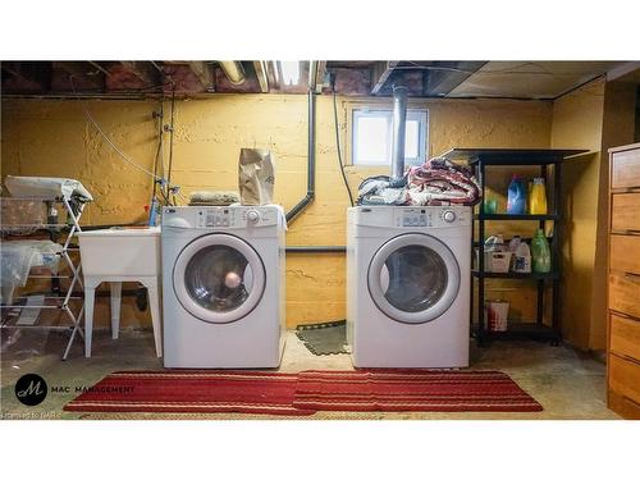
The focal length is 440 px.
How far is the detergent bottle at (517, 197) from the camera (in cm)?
300.2
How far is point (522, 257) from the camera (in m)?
2.904
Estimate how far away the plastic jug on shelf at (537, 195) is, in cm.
294.3
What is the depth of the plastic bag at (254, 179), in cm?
235.4
